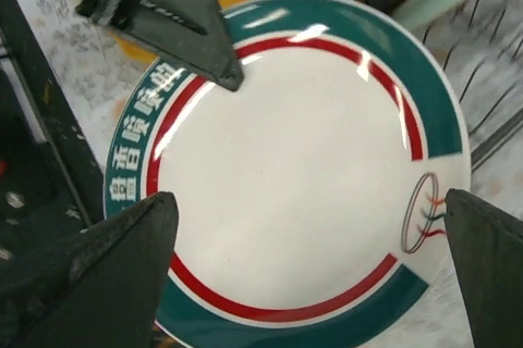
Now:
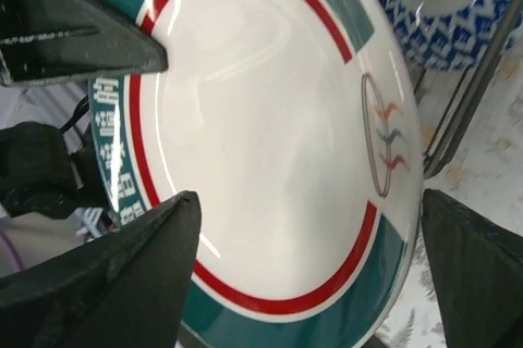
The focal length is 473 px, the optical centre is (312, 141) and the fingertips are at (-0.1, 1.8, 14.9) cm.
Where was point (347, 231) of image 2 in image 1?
[354, 270]
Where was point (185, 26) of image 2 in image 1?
[273, 72]
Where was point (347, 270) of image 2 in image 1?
[341, 300]
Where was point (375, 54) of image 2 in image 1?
[449, 165]
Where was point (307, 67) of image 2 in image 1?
[369, 149]
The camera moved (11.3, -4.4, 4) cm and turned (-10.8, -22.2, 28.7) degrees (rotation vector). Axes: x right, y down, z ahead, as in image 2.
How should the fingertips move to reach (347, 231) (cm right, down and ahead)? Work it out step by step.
In image 1: (354, 270)
Lens distortion: small
With the camera's turn undone = (354, 270) rotated by (10.8, 22.2, -28.7) degrees = (588, 103)
Shift in x = 588 - 347 = 241 px
Pixels from centre = 588 - 312 = 276 px
Depth = (focal length · move right - pixels from centre · move ahead) / shift = (473 · 11.3 - 276 · 4) / 241 = (5344.9 - 1104) / 241 = 4240.9 / 241 = 17.6 cm
Right of the camera = (x - centre x) · depth / focal length = (347 - 312) · 17.6 / 473 = 1.3 cm
Down from the camera = (y - centre y) · depth / focal length = (231 - 141) · 17.6 / 473 = 3.3 cm
From the fingertips = (right, down, depth) - fingertips = (1.3, 3.3, 17.6) - (-0.1, 1.8, 14.9) = (1.4, 1.5, 2.7) cm
Between the fingers? no
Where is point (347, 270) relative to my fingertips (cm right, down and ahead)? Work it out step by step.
In image 1: (341, 300)
Lens distortion: small
With the camera's turn undone = (341, 300) rotated by (10.8, 22.2, -28.7) degrees = (588, 138)
Shift in x = 588 - 347 = 241 px
Pixels from centre = 588 - 312 = 276 px
Depth = (focal length · move right - pixels from centre · move ahead) / shift = (473 · 11.3 - 276 · 4) / 241 = (5344.9 - 1104) / 241 = 4240.9 / 241 = 17.6 cm
Right of the camera = (x - centre x) · depth / focal length = (347 - 312) · 17.6 / 473 = 1.3 cm
Down from the camera = (y - centre y) · depth / focal length = (270 - 141) · 17.6 / 473 = 4.8 cm
From the fingertips = (right, down, depth) - fingertips = (1.3, 4.8, 17.6) - (-0.1, 1.8, 14.9) = (1.4, 3.0, 2.7) cm
Between the fingers? no
